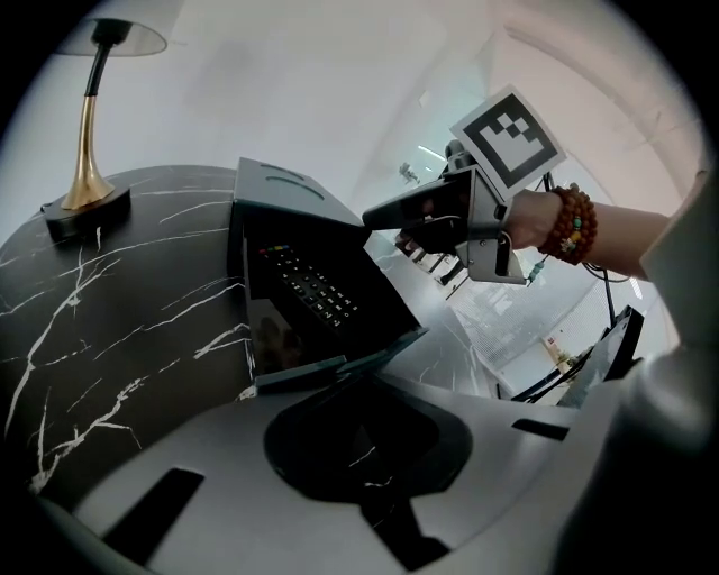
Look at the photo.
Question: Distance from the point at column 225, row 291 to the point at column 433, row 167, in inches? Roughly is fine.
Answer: roughly 68 in

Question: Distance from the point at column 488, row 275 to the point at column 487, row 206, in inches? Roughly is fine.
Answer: roughly 3 in

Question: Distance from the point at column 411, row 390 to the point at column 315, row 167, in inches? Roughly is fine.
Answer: roughly 30 in

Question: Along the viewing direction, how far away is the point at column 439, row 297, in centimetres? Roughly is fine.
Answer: roughly 37 cm

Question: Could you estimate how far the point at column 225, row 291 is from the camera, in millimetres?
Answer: roughly 121 mm

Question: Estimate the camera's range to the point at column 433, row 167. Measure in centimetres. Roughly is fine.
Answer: roughly 124 cm

